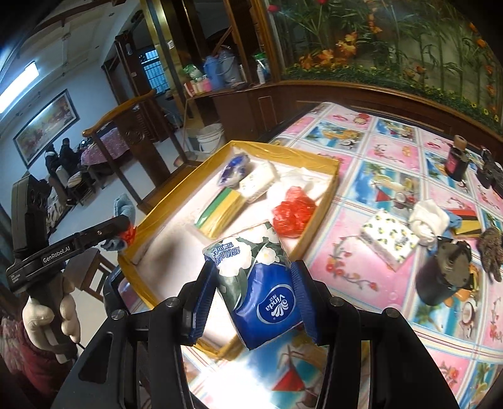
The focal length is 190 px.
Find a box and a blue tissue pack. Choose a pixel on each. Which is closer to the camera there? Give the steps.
Box: at (392, 240), depth ≈ 18.5 cm
Blue tissue pack: at (252, 263), depth ≈ 11.4 cm
Depths: 11.4 < 18.5
Closer to the camera: blue tissue pack
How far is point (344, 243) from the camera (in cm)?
23.0
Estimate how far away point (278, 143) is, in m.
0.414
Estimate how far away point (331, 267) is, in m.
0.213
